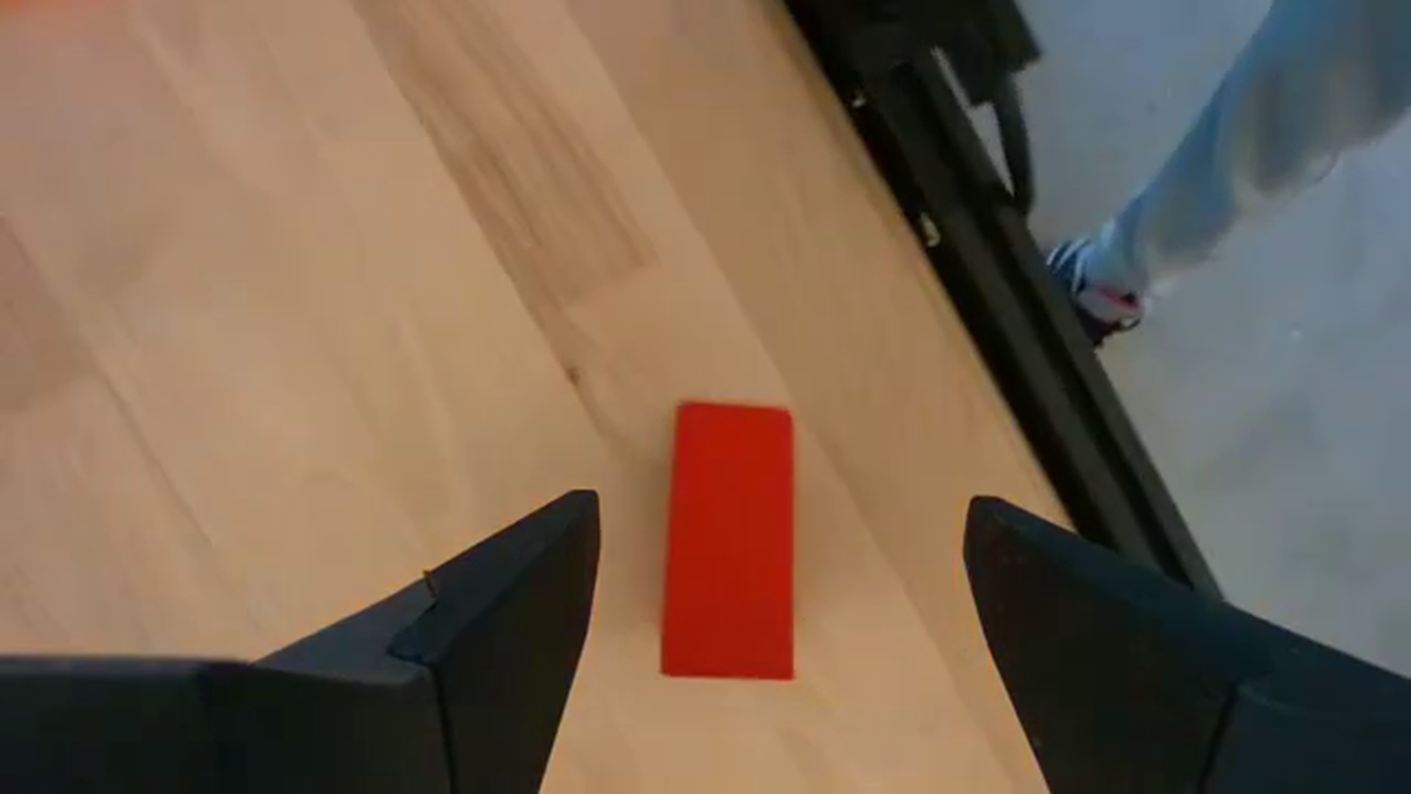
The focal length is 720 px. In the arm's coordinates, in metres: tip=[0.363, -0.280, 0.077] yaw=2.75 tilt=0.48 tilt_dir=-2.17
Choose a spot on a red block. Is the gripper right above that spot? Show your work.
Red block: pixel (733, 541)
Going straight down, the gripper lands at: (723, 515)
Error right in the picture ≈ 0.002 m
Error up in the picture ≈ -0.007 m
Picture right, in the arm's axes = (cos(yaw), sin(yaw)) = (cos(2.75), sin(2.75)) = (-0.924, 0.382)
Picture up, in the arm's axes = (-sin(yaw), cos(yaw)) = (-0.382, -0.924)
Move = error right × picture right + error up × picture up = 0.002 × (-0.924, 0.382) + (-0.007) × (-0.382, -0.924) = (0.001, 0.007) m
Goal = tip + move = (0.363, -0.280) + (0.001, 0.007) = (0.364, -0.273) m
Distance to move = √(0.001² + 0.007²) = 0.007 m
Lined up (within 0.02 m)? 0.007 < 0.02, so yes
